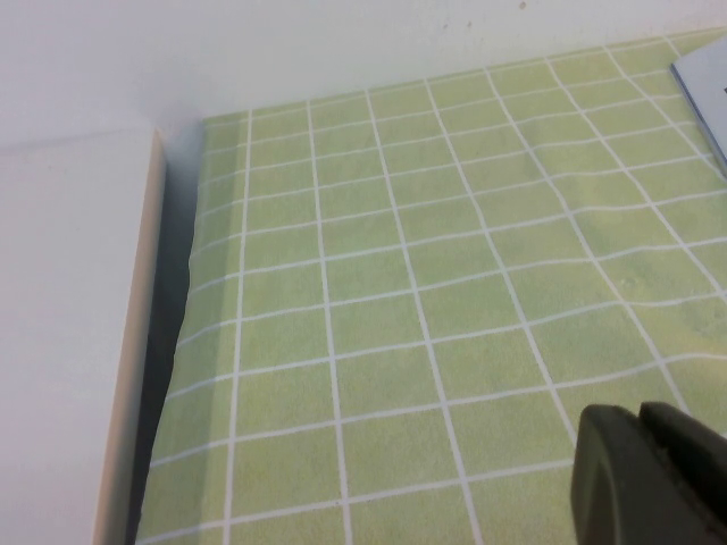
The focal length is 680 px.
please estimate depth for the book located at column 707, row 85
=> 506 mm.
How far off is the white block located at column 69, row 341 from whoever took this picture?
=> 388 mm.
Distance, the white block located at column 69, row 341 to pixel column 687, row 375?
=> 319 mm.
Roughly how far is pixel column 721, row 160 from the book located at column 707, row 85 in the actual scene?
=> 104 mm.
